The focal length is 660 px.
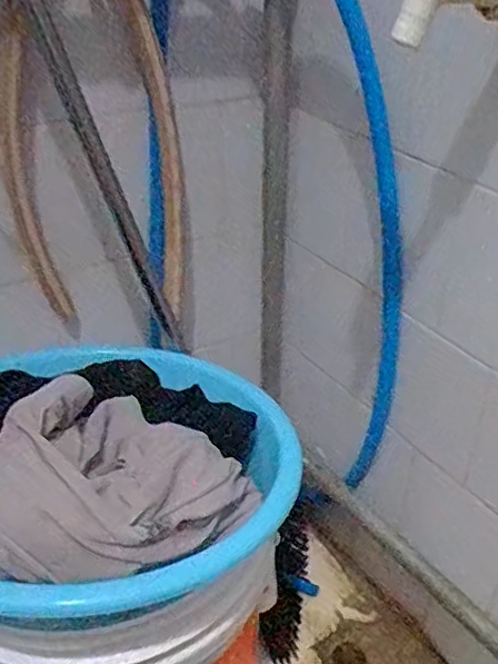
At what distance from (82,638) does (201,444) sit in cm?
16.7

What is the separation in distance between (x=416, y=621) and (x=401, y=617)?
25 mm

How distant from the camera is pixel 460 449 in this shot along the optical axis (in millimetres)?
653

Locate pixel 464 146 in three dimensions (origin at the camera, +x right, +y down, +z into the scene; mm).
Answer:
(177, -151, 549)

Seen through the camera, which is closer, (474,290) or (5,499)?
(5,499)

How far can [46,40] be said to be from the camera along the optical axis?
60.4 centimetres

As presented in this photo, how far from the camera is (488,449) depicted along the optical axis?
62.6 cm

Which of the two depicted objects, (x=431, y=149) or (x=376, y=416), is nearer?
(x=431, y=149)

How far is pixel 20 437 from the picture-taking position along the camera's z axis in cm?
44.6

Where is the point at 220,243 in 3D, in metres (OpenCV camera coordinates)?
(-0.033, -0.105, 0.821)

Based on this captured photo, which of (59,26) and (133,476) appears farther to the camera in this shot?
(59,26)

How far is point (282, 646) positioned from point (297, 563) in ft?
0.430

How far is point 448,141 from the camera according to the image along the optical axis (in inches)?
22.08

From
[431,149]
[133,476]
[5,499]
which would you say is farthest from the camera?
[431,149]

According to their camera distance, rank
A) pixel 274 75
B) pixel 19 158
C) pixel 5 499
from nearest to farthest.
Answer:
pixel 5 499 → pixel 19 158 → pixel 274 75

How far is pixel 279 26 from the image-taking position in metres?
0.701

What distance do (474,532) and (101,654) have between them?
1.293ft

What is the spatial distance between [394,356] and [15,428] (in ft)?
1.314

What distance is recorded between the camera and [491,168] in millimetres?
531

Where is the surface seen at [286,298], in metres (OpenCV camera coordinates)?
(0.048, -0.041, 0.849)

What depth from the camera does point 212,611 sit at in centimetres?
50.8

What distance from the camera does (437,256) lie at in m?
0.611

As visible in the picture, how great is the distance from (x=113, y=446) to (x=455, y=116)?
383mm
